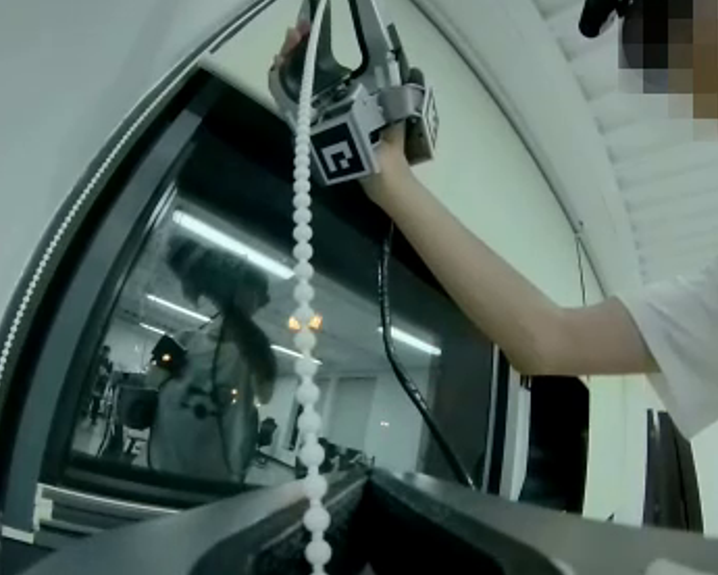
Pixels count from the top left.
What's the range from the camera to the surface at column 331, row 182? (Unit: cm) 29.0
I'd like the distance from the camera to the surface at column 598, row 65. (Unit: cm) 104.5
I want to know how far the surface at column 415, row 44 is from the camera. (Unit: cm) 74.4
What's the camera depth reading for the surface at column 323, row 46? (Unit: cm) 26.9
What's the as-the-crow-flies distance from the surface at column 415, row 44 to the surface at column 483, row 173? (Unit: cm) 39.9
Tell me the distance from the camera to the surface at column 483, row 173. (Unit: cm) 79.2
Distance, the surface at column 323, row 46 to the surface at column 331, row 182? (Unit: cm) 13.6
